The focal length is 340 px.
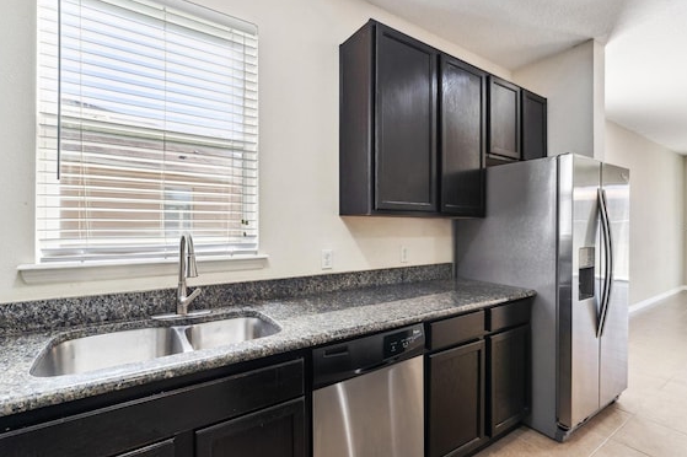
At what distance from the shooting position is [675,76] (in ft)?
11.3

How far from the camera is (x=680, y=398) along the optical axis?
2.69m

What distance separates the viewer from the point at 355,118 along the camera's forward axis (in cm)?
199

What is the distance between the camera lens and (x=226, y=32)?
5.74ft

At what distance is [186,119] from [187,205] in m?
0.42

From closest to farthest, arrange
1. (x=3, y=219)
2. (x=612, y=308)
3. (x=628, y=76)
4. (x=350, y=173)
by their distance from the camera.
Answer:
(x=3, y=219) → (x=350, y=173) → (x=612, y=308) → (x=628, y=76)

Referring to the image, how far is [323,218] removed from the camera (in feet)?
6.77

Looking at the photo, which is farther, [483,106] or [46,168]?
[483,106]

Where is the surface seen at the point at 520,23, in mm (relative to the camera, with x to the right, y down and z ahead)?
(1274, -1479, 2489)

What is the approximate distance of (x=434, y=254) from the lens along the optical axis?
2.66m

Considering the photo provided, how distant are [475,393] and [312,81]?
79.4 inches

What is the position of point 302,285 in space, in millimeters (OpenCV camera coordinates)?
(-239, 332, 1966)

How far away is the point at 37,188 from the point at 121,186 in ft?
0.94

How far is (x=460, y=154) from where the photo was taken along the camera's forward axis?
230 cm

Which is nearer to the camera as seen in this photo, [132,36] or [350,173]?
[132,36]

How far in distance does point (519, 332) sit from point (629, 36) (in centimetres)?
245

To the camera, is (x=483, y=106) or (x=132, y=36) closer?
(x=132, y=36)

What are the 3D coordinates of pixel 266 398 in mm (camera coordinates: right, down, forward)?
(-271, 592, 1173)

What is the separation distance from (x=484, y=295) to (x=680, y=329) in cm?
421

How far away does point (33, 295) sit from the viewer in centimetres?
129

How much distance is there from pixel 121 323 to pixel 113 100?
0.97 m

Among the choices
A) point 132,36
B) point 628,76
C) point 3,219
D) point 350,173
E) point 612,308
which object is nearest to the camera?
point 3,219

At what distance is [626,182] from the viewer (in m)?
2.55
